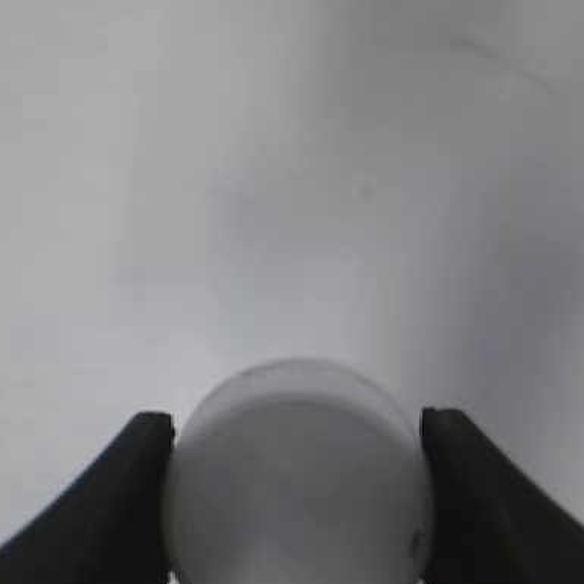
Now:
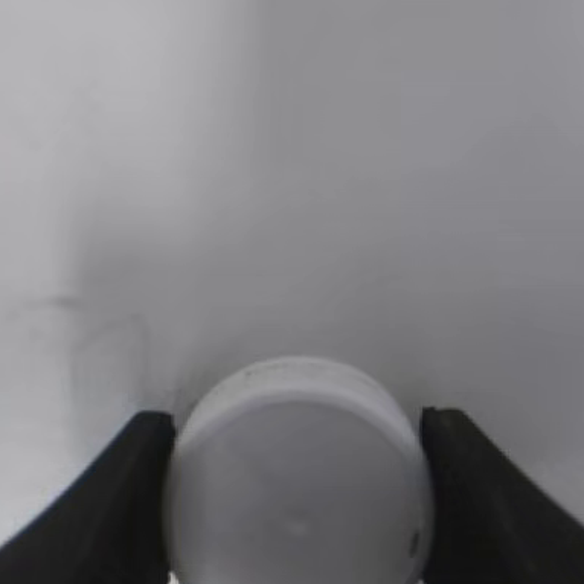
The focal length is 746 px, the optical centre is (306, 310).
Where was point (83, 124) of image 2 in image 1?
[410, 359]
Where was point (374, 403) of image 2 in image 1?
moved
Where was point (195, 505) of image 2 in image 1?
moved
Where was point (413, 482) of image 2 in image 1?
moved
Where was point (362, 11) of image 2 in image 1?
[558, 342]
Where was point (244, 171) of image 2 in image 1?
[481, 400]
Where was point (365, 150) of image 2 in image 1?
[542, 404]
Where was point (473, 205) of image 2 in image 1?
out of view
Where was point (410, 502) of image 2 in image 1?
moved
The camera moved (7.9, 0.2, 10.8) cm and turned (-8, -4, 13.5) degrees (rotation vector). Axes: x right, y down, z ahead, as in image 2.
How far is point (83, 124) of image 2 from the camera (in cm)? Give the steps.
Match in image 1: (410, 359)
Lens distortion: small
With the camera's turn undone = (410, 359) rotated by (8, 4, -13.5) degrees = (460, 223)
Disparity in x = 460 − 83 = 377 px
Pixels from centre = 460 − 306 = 154 px
Depth = (focal length × move right − pixels from centre × move ahead) ÷ disparity = (746 × 7.9 − 154 × 10.8) ÷ 377 = (5893.4 − 1663.2) ÷ 377 = 4230.2 ÷ 377 = 11.2 cm
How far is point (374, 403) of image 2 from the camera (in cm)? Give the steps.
Match in image 1: it moved, so can't triangulate
Estimated depth ≈ 10.4 cm
